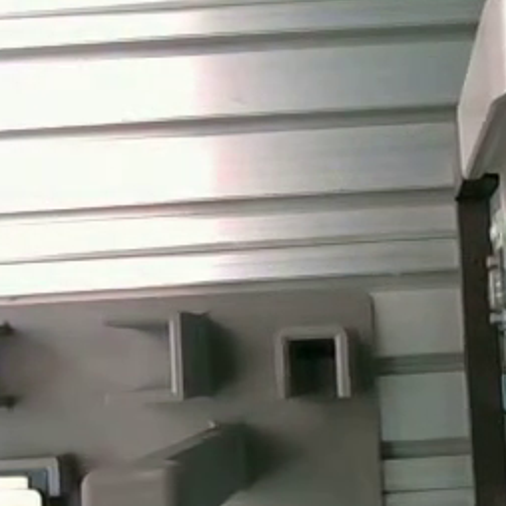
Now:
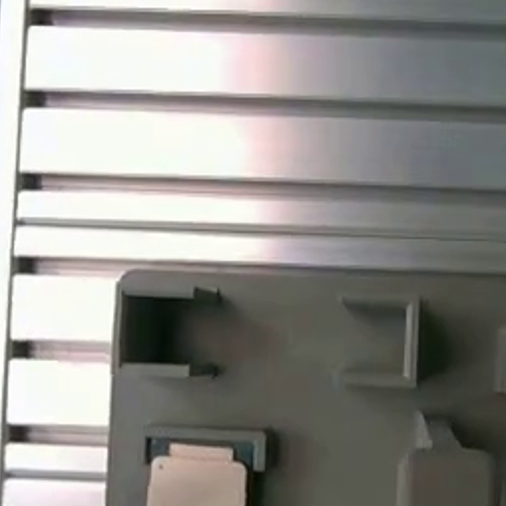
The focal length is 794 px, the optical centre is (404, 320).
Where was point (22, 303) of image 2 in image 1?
out of view
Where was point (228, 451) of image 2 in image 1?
[22, 479]
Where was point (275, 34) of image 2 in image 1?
[43, 65]
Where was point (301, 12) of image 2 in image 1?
[67, 41]
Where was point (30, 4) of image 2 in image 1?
out of view
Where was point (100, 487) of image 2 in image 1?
out of view
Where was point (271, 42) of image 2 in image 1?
[40, 73]
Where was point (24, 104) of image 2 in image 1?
out of view
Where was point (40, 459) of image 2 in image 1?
out of view
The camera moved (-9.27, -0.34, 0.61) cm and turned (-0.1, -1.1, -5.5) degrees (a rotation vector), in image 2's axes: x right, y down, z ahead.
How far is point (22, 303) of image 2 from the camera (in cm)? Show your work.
In image 1: out of view, so can't triangulate
Depth by eye ≈ 37.4 cm
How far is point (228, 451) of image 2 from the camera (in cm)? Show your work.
In image 1: (22, 479)
Lens distortion: small
Corrected for the turn = (22, 479) rotated by (0.1, 1.1, 5.5) degrees = (27, 440)
Disparity in x = 27 - 228 = -201 px
Pixels from centre = 27 - 404 = -377 px
Depth = (focal length × move right - pixels from centre × move ahead) / disparity = (794 × (-9.27) - (-377) × 0.61) / (-201) = (-7360.38 - (-229.97)) / (-201) = -7130.41 / (-201) = 35.5 cm
